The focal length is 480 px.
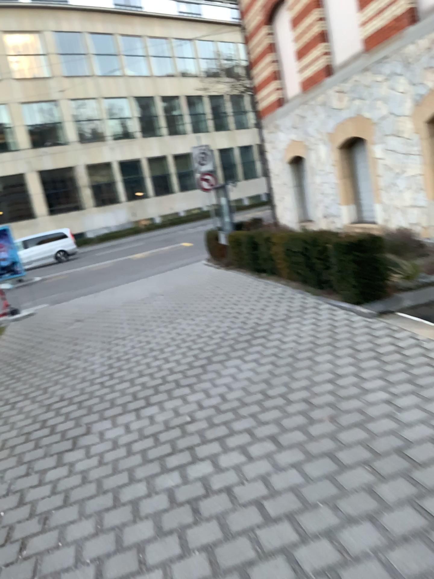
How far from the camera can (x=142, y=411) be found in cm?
394

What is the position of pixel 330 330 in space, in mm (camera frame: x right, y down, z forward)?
(1156, 476, 4910)

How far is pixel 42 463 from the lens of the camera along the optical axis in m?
3.41

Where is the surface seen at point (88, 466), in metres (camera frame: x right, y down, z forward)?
(-0.85, 1.21, 3.22)

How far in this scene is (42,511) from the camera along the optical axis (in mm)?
2791

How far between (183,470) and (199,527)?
1.90 ft

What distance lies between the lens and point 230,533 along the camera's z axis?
2209 millimetres

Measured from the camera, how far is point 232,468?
9.12 ft

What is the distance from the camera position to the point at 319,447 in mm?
2793

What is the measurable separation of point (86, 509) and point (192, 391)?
1588mm

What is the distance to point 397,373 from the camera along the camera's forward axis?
3.61 metres

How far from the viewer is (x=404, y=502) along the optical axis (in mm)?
2154

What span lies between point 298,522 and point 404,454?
2.38ft

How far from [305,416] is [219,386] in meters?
1.07

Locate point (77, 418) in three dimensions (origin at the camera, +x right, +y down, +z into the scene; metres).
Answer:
(-1.18, 1.14, 4.11)

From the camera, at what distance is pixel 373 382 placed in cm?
351
